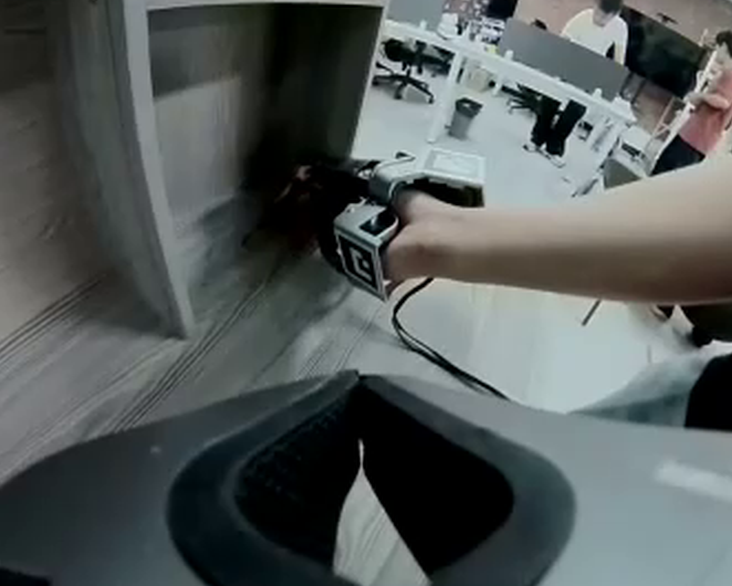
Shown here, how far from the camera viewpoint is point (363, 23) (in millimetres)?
265

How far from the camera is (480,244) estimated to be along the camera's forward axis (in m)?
0.246

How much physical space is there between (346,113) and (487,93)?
4.283 meters

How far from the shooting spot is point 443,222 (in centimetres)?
26.1

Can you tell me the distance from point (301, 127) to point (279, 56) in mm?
95

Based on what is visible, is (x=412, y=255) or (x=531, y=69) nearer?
(x=412, y=255)

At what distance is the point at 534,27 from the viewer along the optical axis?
5.027 feet

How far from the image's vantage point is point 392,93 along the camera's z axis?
2816mm

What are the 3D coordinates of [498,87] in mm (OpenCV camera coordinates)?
(1808, -2623, 3687)

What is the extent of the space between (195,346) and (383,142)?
220.8 centimetres

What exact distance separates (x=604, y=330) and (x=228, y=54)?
1.836 meters

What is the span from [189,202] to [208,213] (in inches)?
1.50

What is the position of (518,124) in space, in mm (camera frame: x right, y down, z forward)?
(1671, -1725, 3097)

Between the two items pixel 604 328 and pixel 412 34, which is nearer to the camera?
pixel 604 328

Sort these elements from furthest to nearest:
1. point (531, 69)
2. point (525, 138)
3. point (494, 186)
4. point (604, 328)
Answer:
point (525, 138), point (494, 186), point (531, 69), point (604, 328)

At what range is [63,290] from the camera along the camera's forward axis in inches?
10.57

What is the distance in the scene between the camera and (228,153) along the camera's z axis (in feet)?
1.216

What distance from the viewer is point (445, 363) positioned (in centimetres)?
35.0

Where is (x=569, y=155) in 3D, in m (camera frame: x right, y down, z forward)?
(2.050, -1.267, 2.848)

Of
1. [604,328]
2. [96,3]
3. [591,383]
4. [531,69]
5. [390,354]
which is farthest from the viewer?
[531,69]

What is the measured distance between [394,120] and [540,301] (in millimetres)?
2470

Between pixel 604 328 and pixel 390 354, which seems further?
pixel 604 328

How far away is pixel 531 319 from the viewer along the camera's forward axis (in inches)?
16.28
